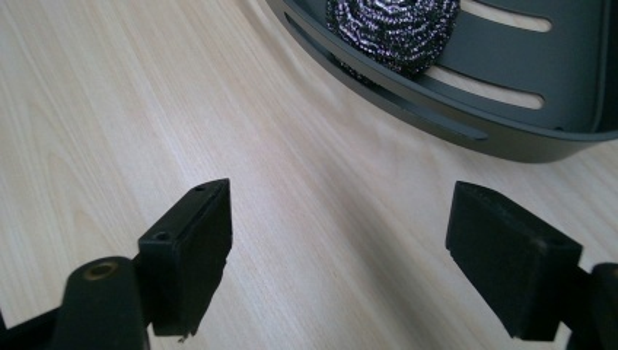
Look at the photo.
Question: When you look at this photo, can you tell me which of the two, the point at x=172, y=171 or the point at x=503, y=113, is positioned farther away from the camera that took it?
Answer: the point at x=172, y=171

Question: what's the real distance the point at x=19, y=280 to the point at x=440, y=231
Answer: 9.5 inches

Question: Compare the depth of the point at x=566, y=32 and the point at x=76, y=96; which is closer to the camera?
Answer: the point at x=566, y=32

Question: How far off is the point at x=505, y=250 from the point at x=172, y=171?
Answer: 6.6 inches

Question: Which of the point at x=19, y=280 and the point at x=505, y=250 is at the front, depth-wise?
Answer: the point at x=505, y=250

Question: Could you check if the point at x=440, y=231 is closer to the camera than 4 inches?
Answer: no

